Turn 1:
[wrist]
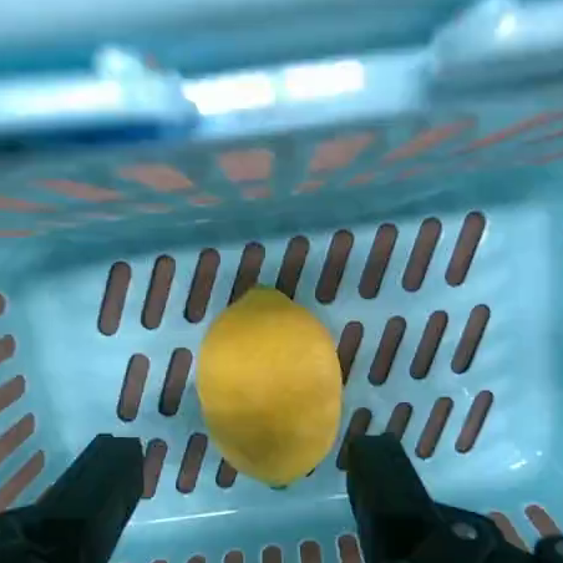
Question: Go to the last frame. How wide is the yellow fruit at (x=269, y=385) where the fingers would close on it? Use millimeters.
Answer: 74 mm

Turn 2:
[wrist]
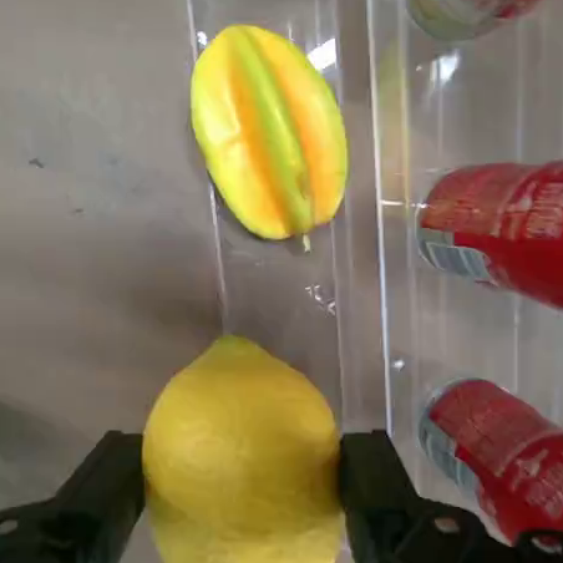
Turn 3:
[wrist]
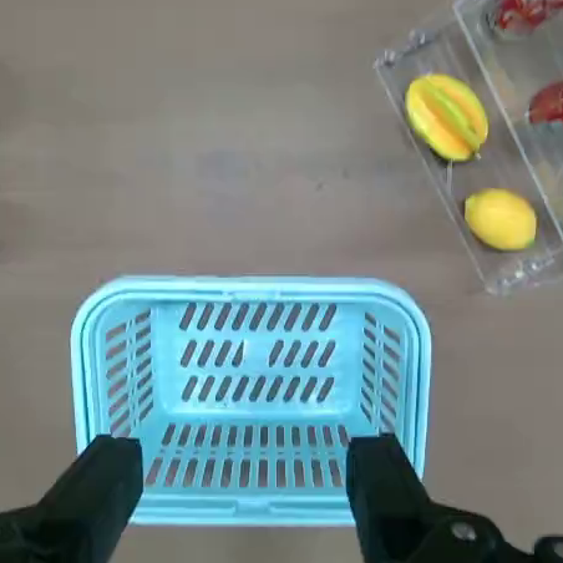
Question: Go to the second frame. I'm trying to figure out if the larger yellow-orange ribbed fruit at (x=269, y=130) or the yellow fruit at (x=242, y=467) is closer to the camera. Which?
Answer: The yellow fruit

